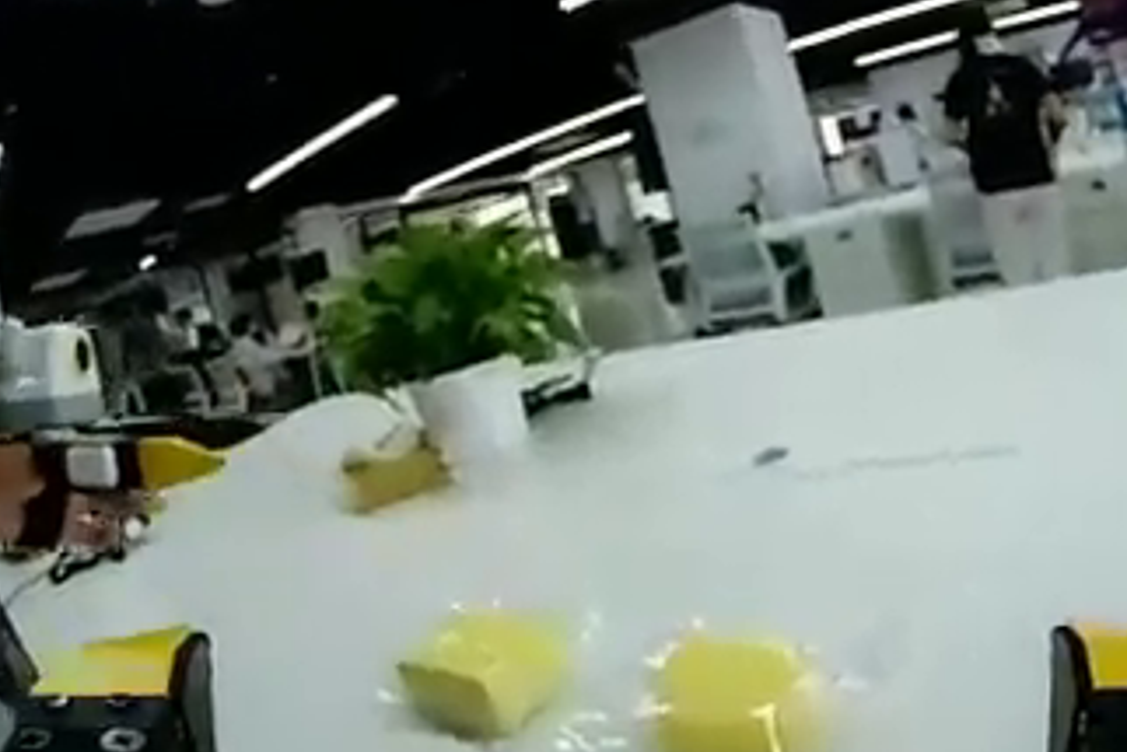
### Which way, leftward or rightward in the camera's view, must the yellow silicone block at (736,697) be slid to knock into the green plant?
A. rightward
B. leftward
B

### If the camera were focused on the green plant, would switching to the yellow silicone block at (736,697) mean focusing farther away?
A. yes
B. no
B

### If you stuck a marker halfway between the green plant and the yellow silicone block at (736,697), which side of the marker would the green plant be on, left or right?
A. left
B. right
A

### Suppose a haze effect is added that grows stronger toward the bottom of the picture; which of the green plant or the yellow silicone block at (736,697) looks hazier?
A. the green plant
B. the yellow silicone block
B

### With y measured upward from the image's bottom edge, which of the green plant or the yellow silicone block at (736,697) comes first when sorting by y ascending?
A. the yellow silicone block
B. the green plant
A

